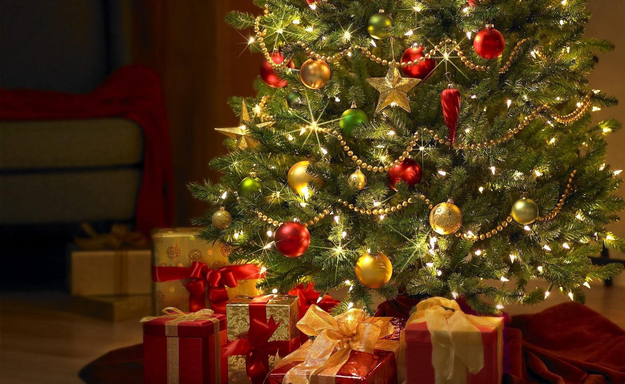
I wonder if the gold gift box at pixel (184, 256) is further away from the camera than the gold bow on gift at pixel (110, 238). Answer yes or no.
no

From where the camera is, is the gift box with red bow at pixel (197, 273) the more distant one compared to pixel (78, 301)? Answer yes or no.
no

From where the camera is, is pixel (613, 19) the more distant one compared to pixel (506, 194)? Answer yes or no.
yes

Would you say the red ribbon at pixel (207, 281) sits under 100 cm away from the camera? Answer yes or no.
no

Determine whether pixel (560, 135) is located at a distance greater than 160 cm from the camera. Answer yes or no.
yes

